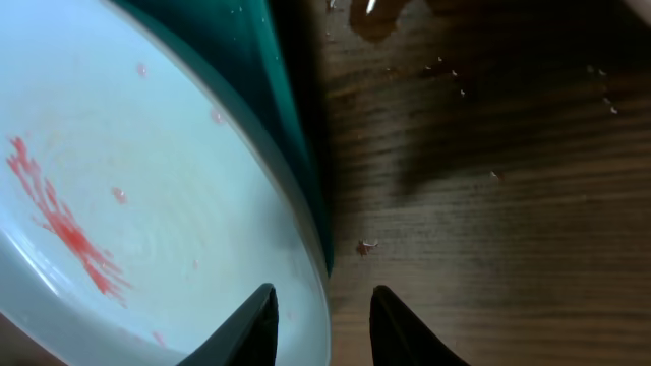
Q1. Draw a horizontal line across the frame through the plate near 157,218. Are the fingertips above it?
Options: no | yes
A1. no

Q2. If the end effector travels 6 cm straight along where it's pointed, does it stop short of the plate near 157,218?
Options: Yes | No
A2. No

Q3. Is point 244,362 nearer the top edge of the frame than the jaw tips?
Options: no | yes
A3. no

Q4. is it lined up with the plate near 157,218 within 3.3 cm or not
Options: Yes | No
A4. No

